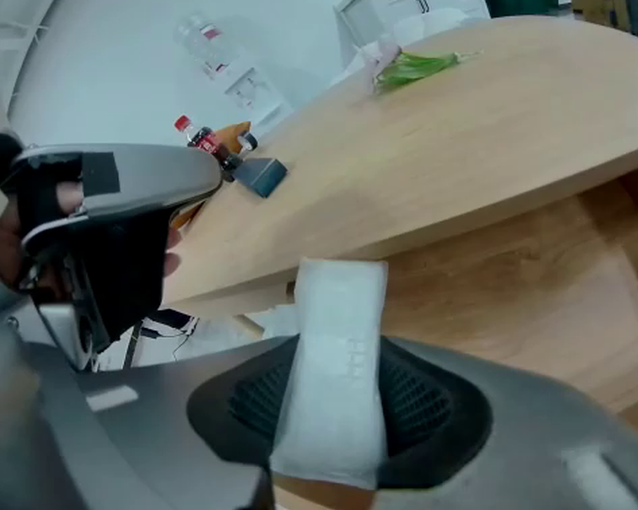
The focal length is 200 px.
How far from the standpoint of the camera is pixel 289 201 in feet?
0.580

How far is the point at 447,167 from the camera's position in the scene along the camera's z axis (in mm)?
88

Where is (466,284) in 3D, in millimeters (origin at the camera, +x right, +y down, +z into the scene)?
(122, 27, 145)

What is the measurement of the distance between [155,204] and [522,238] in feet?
0.830

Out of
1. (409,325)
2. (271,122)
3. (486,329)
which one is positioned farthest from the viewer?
(271,122)

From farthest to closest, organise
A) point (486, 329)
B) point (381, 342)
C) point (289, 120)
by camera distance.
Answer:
point (289, 120)
point (486, 329)
point (381, 342)

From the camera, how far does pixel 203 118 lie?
1.298m

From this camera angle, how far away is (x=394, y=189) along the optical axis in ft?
0.343

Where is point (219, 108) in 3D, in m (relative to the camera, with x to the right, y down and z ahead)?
(-0.798, -1.102, 1.276)

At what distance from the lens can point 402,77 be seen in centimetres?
16.3

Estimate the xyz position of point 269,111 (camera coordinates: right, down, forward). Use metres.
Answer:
(-0.342, -0.918, 1.126)

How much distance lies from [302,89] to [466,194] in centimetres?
175.6

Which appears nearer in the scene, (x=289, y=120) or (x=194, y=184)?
(x=194, y=184)

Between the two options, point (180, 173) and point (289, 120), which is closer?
point (180, 173)

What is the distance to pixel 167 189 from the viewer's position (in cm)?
8.5

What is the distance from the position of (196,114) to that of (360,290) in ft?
6.171

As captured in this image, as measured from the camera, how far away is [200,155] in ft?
0.327

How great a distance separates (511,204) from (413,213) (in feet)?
0.148

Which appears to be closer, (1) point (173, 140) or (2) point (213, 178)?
(2) point (213, 178)

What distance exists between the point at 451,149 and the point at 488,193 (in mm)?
41

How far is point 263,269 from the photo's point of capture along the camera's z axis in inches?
5.75

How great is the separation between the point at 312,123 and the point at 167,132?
1.773 metres

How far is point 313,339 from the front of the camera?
10.2 centimetres
